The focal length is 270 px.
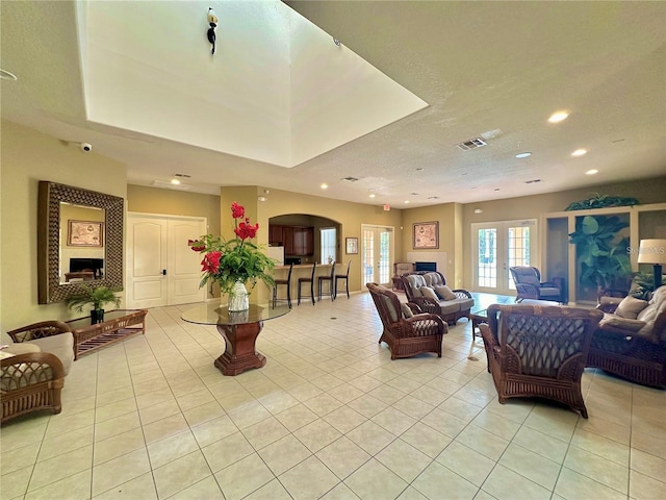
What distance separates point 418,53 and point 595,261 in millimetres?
6966

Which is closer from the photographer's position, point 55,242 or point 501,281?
point 55,242

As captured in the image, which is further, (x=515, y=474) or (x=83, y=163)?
(x=83, y=163)

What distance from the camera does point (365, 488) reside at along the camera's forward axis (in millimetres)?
1631

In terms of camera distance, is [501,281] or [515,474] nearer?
[515,474]

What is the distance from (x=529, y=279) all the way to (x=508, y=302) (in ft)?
2.47

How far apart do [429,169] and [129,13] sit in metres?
4.72

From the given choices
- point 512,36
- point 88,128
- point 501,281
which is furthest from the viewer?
point 501,281

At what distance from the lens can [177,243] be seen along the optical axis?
691cm

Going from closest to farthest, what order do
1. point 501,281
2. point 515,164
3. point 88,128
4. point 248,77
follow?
point 88,128
point 248,77
point 515,164
point 501,281

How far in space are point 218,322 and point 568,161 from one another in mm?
6048

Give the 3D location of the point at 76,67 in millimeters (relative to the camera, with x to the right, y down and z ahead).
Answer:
(-2163, -1540, 2279)

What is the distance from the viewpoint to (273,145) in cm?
457

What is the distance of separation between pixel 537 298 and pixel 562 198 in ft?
9.64

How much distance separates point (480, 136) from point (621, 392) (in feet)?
10.4

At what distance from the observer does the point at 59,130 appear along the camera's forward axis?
3.40 m

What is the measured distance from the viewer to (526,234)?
25.6 ft

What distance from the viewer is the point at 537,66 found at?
2188mm

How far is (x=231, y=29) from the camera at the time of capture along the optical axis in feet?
12.5

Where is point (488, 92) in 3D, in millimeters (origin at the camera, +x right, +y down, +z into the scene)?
(1462, -1482, 2541)

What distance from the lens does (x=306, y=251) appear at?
10648mm

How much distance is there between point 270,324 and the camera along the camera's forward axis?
17.2 ft

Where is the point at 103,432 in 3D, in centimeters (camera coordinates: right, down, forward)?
(-181, 144, 213)
